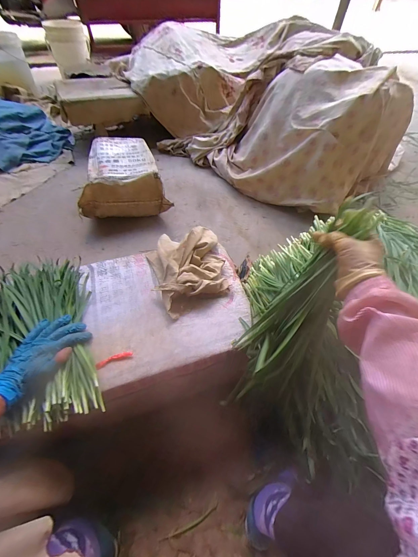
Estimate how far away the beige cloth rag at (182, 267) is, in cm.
61.5
